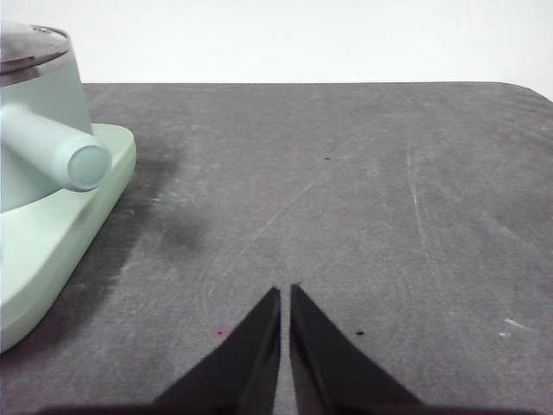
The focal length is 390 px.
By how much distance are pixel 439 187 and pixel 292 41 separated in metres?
0.381

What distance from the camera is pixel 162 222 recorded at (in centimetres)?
34.6

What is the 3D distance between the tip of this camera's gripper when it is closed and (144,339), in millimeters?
160

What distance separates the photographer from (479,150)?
0.471 metres

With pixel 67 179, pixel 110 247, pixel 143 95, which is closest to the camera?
pixel 67 179

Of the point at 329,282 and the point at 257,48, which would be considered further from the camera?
the point at 257,48

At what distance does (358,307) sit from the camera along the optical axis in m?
0.268

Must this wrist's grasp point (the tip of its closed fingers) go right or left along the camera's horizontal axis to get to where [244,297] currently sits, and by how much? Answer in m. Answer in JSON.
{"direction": "left", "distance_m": 0.028}

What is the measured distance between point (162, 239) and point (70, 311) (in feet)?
0.285

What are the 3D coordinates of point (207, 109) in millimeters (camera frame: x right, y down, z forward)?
(-112, -144, 580)

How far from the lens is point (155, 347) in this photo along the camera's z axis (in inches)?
9.47

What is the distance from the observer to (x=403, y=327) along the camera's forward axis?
25.5 centimetres

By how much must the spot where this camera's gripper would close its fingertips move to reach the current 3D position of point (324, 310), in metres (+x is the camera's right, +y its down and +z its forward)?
(0.027, 0.042, 0.142)

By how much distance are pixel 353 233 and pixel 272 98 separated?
35.4 cm

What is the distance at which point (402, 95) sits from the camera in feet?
2.096

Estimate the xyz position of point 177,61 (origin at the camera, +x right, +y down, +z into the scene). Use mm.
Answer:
(-179, -245, 663)

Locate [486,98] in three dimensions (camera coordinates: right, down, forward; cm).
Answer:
(32.5, -17.2, 62.7)

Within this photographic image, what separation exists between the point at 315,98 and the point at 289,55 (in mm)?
99

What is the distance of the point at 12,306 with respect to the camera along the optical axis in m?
0.204

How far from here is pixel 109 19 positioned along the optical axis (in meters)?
0.626

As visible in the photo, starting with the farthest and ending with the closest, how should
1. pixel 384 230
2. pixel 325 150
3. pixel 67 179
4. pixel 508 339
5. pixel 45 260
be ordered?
1. pixel 325 150
2. pixel 384 230
3. pixel 508 339
4. pixel 45 260
5. pixel 67 179

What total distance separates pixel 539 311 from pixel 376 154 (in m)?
0.244

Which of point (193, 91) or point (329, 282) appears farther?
point (193, 91)

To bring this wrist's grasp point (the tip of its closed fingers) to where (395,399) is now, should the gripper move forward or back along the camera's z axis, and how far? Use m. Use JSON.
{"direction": "back", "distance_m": 0.056}

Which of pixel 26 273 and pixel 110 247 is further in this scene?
pixel 110 247

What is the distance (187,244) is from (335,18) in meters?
0.479

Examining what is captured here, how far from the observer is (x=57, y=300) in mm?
271
